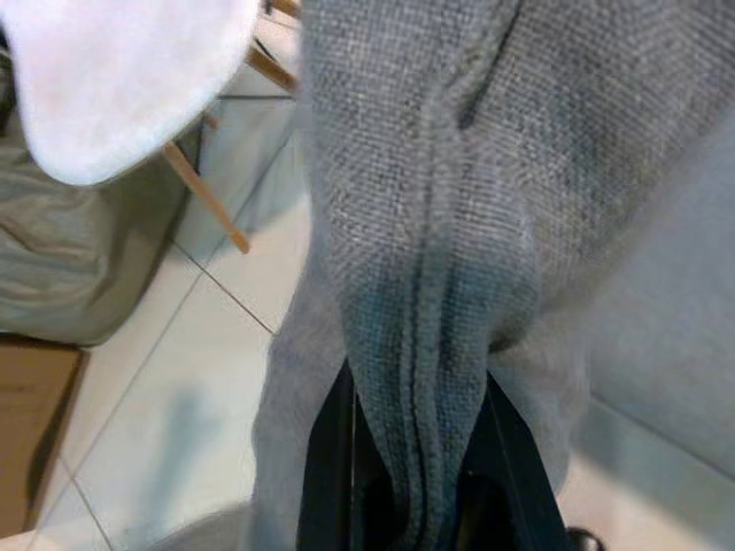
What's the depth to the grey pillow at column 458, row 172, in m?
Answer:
0.06 m
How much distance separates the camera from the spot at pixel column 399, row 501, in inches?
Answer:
3 in
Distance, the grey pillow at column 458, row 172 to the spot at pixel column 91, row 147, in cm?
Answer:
73 cm
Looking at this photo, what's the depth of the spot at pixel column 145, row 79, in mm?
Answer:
634 mm
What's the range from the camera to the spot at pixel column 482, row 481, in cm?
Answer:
6 cm
